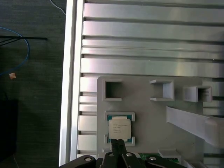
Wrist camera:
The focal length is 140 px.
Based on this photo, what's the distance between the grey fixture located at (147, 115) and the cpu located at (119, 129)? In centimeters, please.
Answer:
~6.2 centimeters
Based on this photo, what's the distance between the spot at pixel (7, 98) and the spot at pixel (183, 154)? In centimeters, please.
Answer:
~131.7 centimeters
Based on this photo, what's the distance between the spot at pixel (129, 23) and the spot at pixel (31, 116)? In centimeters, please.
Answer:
~115.1 centimeters
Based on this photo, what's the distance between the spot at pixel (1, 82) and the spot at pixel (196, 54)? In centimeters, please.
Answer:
~138.5 centimeters
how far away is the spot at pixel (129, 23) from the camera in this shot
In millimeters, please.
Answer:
It's roughly 293 millimeters from the lens.
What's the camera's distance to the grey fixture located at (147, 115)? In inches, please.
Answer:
That's 11.0 inches.
